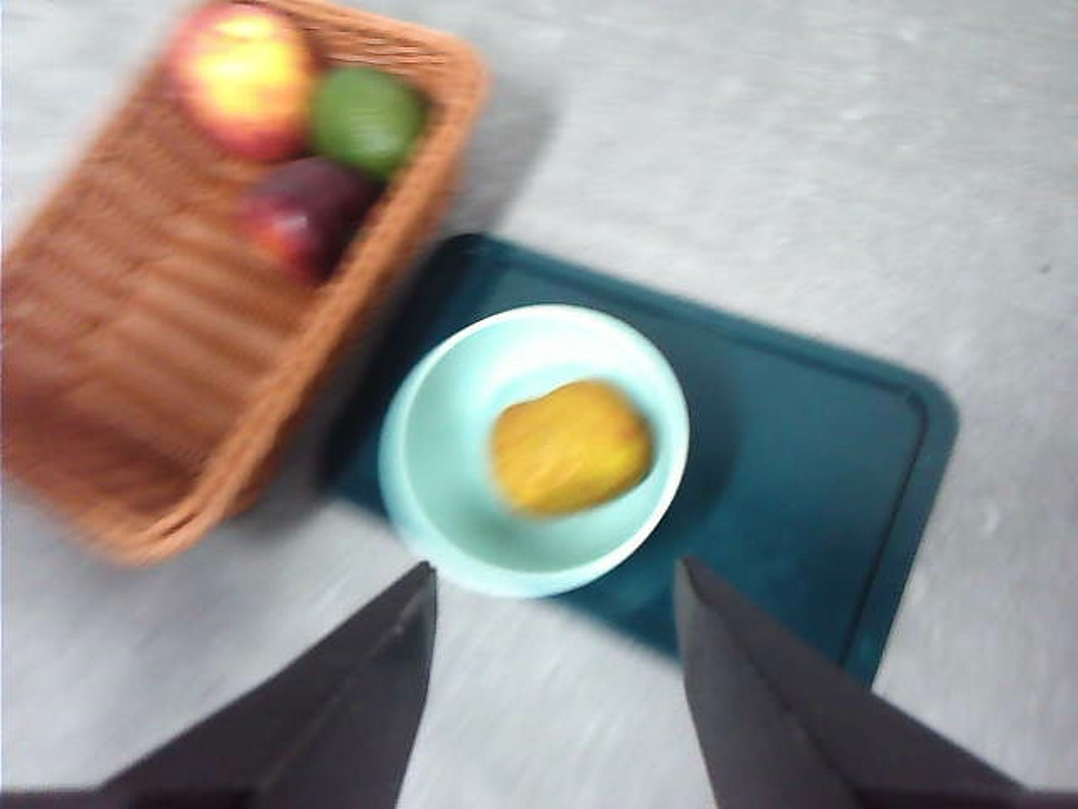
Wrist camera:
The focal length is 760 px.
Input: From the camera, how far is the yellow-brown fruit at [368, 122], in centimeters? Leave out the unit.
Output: 37
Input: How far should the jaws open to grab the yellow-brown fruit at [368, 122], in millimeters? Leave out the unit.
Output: 58
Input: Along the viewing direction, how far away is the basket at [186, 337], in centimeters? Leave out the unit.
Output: 41
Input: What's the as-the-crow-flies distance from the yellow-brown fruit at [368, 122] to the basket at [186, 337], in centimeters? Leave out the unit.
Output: 15
